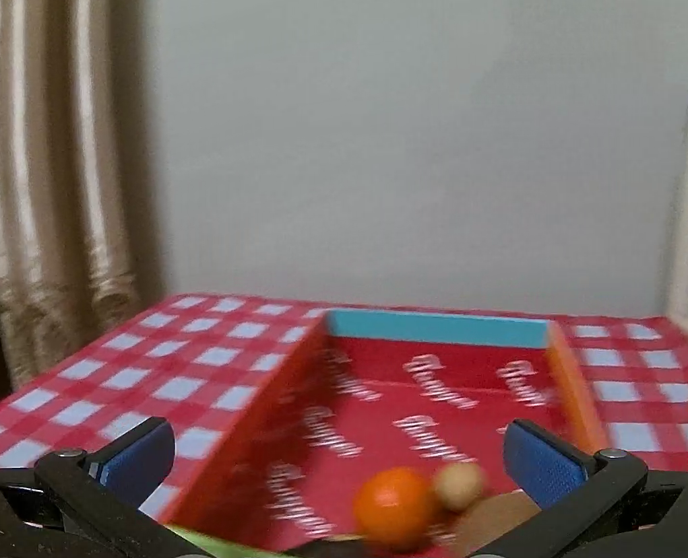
If you stretched a string from the point at (200,485) straight to the point at (618,146), how long would it be? Answer: Estimated: 20.4 in.
As seen in the photo, which lies farther from the camera: the point at (200,485) or the point at (348,37)? Answer: The point at (348,37), I'd say.
Which one's further back, the point at (244,126) or the point at (643,192)? Answer: The point at (244,126) is the farther one.
what is distance between the point at (348,37) and the point at (643,192) Answer: Somewhere around 14.8 in.
Camera distance of the point at (618,146)? Answer: It's roughly 19.0 in from the lens.
Taking depth into account, what's the distance between the point at (244,126) and the point at (112,480)? Answer: Somewhere around 22.0 in.
i need the depth for the point at (422,373) Answer: Depth: 14.2 in.
I want to know how far the point at (112,480) is from the camera. Answer: Somewhere near 3.6 in.
